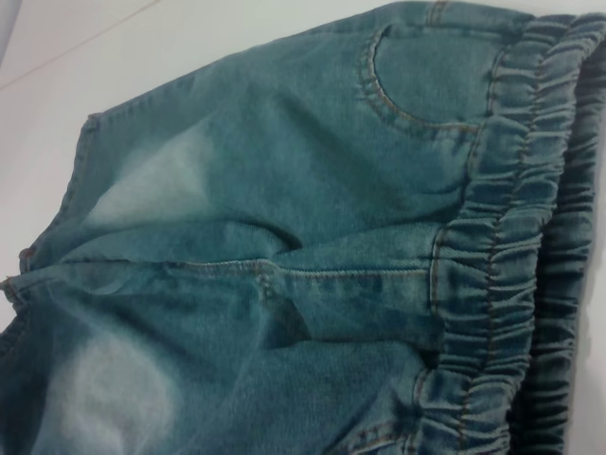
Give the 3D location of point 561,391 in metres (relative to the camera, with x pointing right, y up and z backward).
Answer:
(0.102, -0.065, -0.234)

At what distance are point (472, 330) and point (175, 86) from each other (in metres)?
0.354

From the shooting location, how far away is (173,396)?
384 millimetres

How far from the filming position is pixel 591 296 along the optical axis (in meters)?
0.240

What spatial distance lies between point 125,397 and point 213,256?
0.433 feet

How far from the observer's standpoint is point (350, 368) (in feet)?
0.947

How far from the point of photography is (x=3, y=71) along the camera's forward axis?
88.6cm

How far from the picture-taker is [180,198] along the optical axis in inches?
16.96

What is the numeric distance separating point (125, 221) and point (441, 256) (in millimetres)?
299

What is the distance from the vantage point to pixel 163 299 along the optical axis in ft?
1.370

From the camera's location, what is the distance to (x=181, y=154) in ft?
1.418

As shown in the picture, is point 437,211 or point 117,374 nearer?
point 437,211

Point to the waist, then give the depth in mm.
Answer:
[521,238], 251 mm

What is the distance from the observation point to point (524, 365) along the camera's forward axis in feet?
0.780

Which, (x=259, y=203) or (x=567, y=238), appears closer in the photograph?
(x=567, y=238)

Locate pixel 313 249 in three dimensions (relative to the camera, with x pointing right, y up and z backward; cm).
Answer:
(0.3, -1.1, -30.5)

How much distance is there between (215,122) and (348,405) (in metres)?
0.229

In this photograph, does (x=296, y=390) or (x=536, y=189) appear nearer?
(x=536, y=189)
